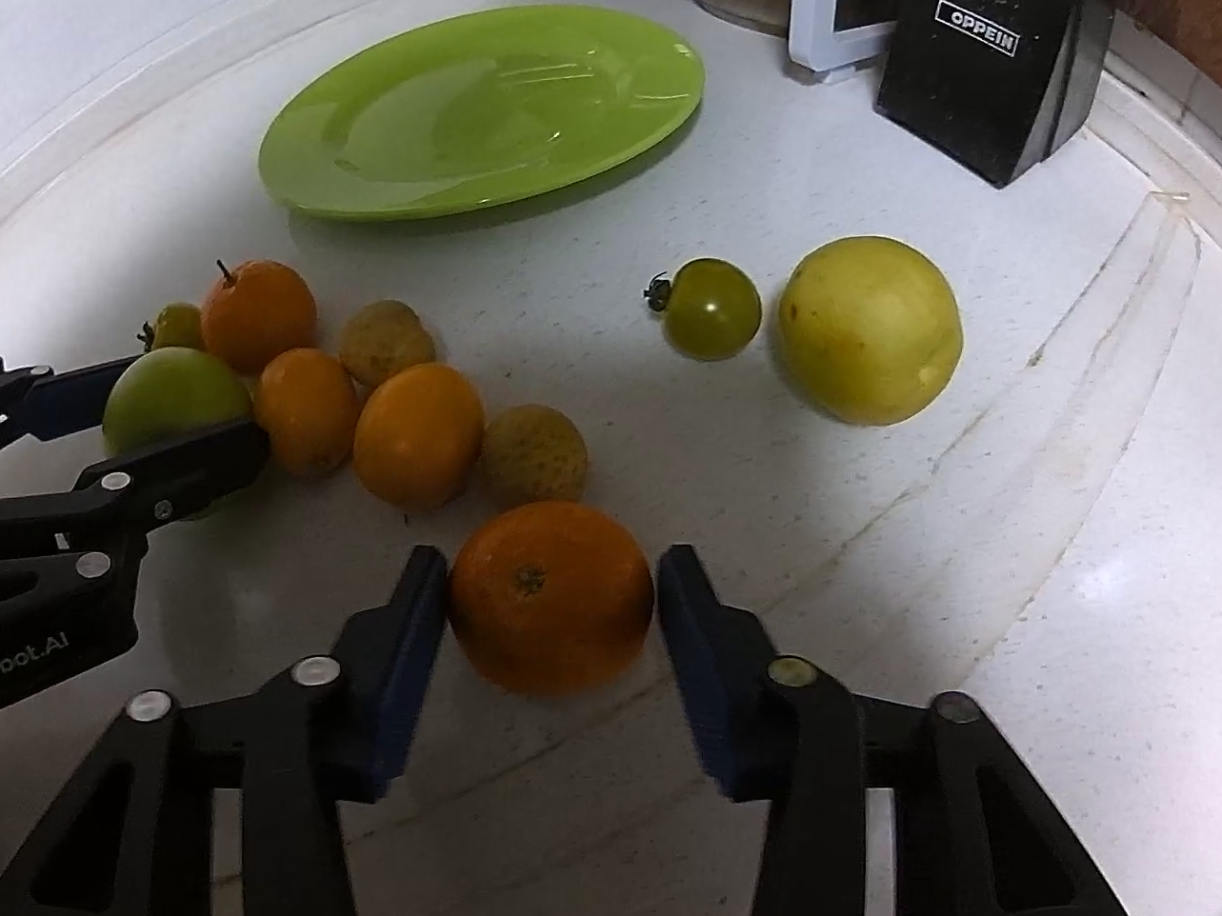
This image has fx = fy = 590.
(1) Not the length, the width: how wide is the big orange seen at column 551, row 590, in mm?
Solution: I'd put it at 40 millimeters.
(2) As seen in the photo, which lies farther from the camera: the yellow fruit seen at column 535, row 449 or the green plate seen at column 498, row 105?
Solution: The green plate is further.
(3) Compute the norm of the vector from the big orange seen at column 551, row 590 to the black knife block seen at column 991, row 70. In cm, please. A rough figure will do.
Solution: I get 27 centimeters.
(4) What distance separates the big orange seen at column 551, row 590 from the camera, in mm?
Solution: It's roughly 104 millimeters from the lens.
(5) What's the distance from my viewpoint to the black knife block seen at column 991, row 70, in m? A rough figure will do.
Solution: It's about 0.17 meters away.
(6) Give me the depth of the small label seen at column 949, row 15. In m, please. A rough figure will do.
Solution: About 0.17 meters from the camera.
